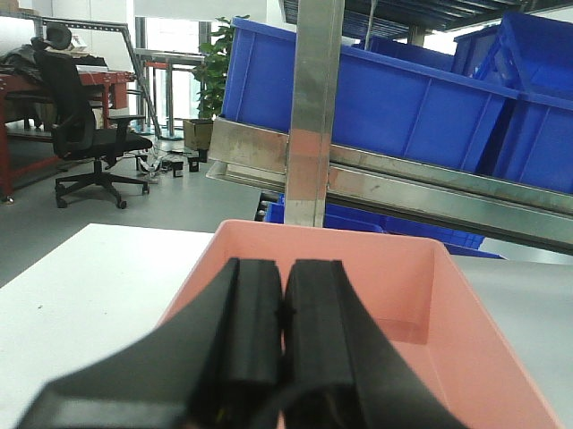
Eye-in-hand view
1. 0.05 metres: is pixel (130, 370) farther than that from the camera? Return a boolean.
True
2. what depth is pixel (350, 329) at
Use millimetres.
84 millimetres
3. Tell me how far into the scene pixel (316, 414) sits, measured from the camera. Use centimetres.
7.1 centimetres
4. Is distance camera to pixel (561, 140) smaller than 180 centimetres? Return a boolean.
True
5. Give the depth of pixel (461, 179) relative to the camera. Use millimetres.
727 millimetres
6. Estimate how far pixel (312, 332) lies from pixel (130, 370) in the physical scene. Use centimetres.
3.3 centimetres
